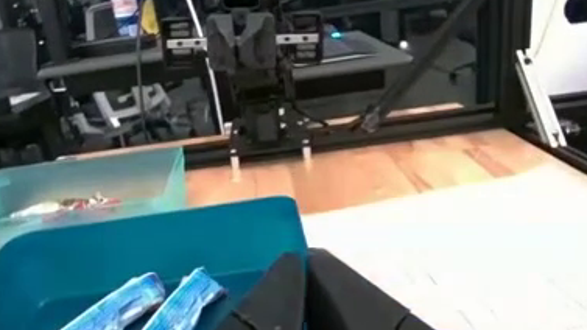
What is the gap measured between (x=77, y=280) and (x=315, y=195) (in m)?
0.318

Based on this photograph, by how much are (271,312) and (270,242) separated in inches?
15.57

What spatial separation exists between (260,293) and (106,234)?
0.405 m

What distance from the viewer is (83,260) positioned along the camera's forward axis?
17.77 inches

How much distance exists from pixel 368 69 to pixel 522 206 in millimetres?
608

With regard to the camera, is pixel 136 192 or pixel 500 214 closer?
pixel 500 214

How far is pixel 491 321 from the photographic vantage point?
394mm

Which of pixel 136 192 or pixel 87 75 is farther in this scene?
pixel 87 75

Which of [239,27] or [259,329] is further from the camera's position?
[239,27]

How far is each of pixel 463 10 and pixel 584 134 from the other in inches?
11.00

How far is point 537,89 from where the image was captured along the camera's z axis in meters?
0.764

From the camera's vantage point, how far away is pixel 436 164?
0.732m

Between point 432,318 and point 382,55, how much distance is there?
34.57 inches

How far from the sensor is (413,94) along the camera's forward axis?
2.933 ft

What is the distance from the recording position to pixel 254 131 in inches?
30.56

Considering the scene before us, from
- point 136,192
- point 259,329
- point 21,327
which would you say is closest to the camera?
point 259,329

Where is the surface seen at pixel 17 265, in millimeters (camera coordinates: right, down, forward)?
(-239, 87, 417)

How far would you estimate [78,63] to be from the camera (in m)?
1.125

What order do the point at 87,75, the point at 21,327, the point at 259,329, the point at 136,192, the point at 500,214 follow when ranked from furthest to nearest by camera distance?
the point at 87,75 > the point at 136,192 > the point at 500,214 > the point at 21,327 > the point at 259,329

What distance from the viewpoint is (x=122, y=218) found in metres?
0.468

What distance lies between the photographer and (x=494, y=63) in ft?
2.714

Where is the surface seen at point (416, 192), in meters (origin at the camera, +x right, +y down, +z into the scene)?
(0.152, 0.035, 0.641)

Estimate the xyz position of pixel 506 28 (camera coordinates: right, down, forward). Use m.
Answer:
(0.319, -0.204, 0.787)
